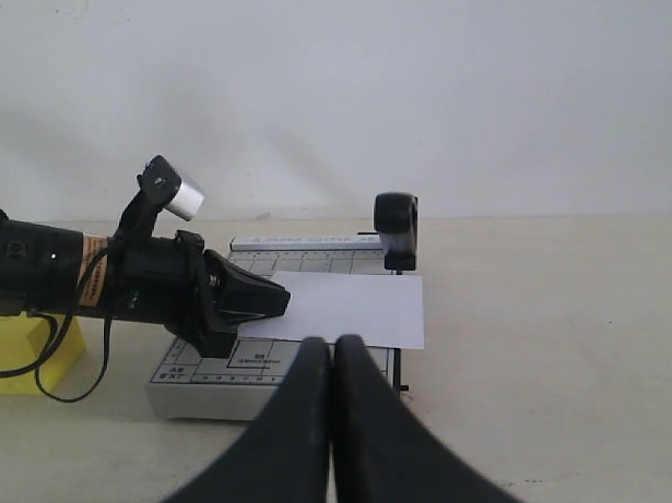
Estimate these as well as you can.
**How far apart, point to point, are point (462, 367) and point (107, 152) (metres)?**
A straight line from point (462, 367) to point (107, 152) would be 0.537 m long.

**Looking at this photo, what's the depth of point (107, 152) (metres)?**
Measured from the camera, point (107, 152) is 0.710 m away.

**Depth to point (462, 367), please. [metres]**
In this image, the depth of point (462, 367) is roughly 0.434 m.

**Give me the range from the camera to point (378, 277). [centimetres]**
In this image, the depth of point (378, 277) is roughly 49.2 cm.

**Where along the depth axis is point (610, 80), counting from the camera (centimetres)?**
Along the camera's viewing axis, point (610, 80) is 58.3 cm out.

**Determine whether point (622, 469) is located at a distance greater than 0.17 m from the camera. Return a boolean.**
true

